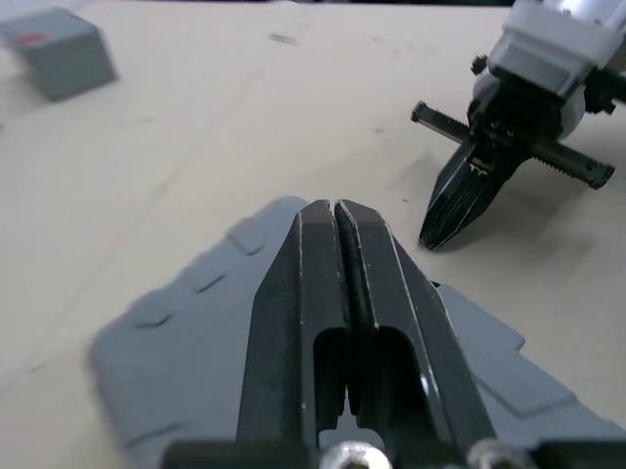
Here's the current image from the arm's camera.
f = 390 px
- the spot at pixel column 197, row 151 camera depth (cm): 31.2
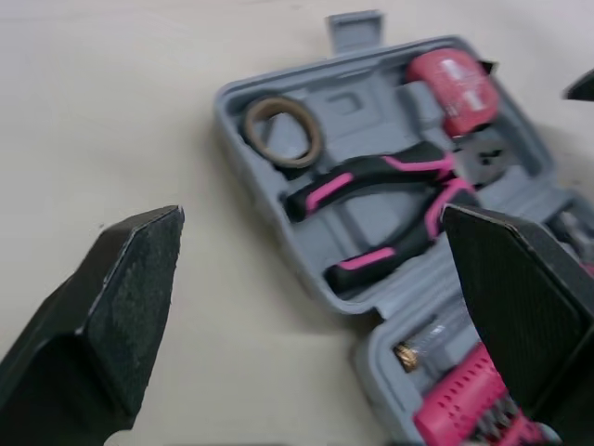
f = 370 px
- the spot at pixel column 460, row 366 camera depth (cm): 15.2
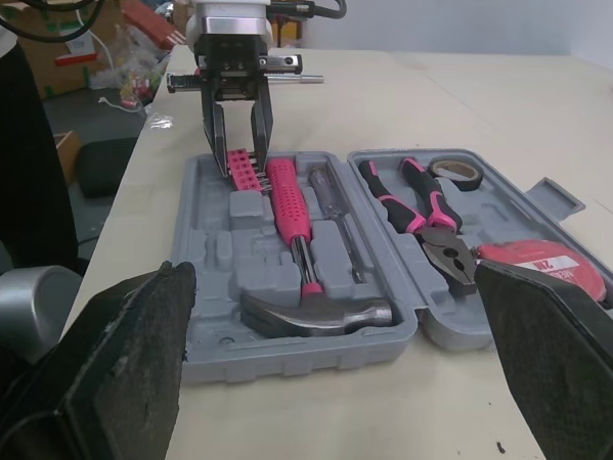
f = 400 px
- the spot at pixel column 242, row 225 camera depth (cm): 25.9
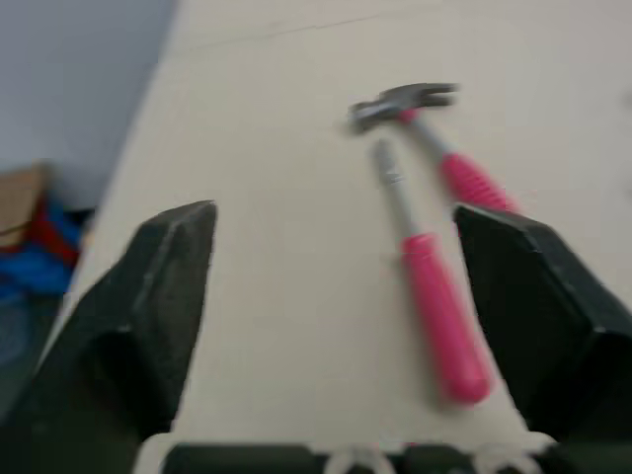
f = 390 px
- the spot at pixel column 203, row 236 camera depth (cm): 8.9
